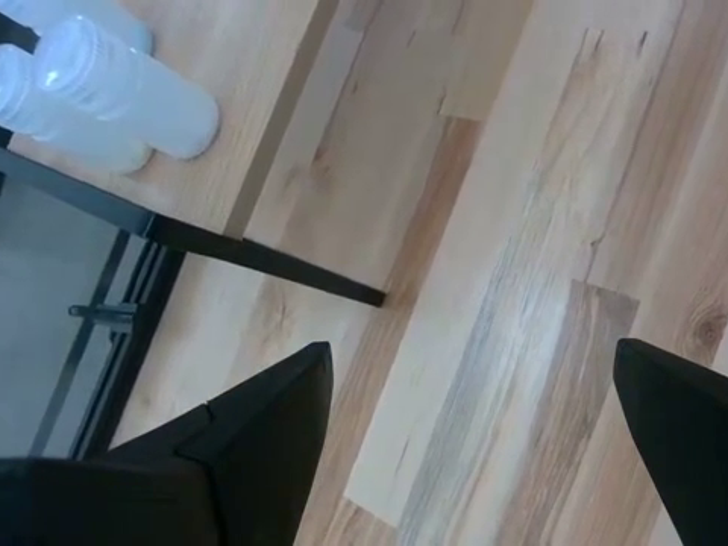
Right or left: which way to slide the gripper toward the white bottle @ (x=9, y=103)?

The white bottle @ (x=9, y=103)? left.

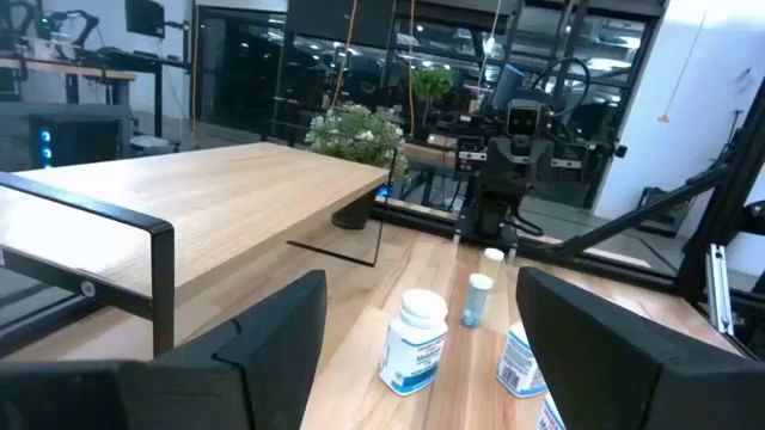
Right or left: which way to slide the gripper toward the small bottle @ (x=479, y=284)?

The small bottle @ (x=479, y=284)? right.

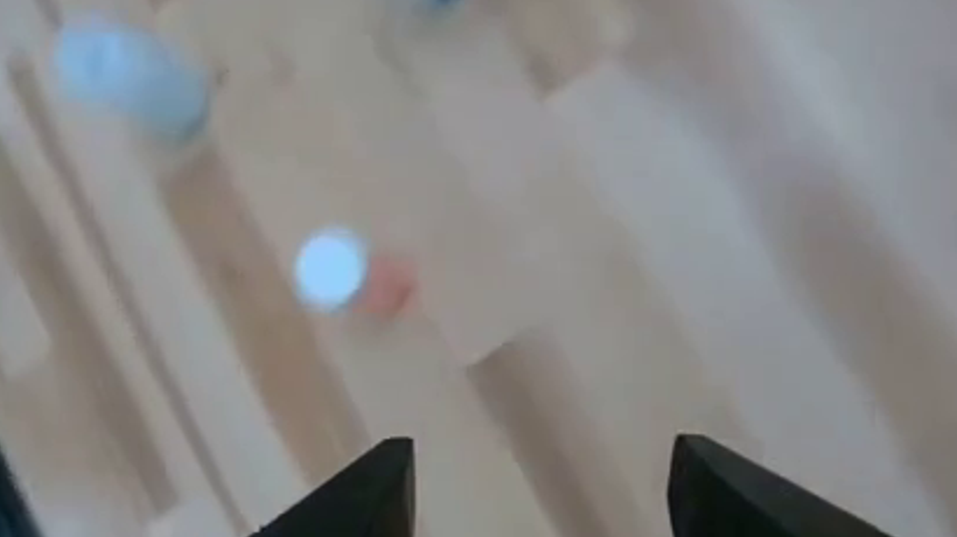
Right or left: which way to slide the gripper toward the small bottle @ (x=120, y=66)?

The small bottle @ (x=120, y=66)? left.

